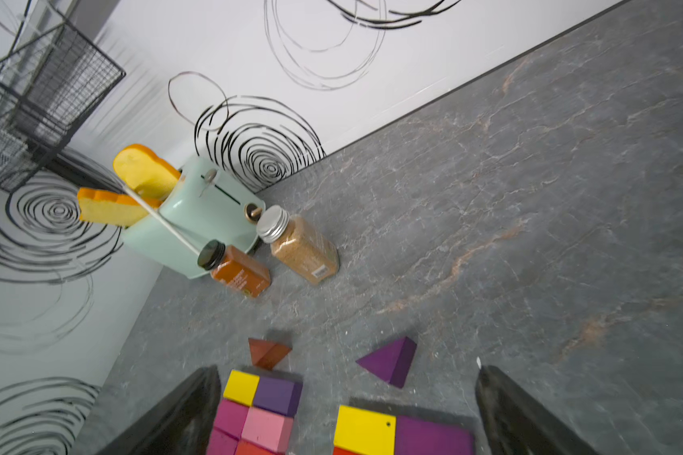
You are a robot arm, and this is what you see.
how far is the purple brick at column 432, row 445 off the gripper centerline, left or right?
Right: 6.5 cm.
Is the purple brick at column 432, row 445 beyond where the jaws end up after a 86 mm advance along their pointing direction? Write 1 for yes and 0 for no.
0
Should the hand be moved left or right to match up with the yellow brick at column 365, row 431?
Right.
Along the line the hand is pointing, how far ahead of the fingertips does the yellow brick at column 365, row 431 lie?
7.6 cm.
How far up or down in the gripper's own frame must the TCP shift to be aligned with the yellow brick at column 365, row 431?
Down: 17.3 cm.
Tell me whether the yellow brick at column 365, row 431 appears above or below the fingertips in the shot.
Below.
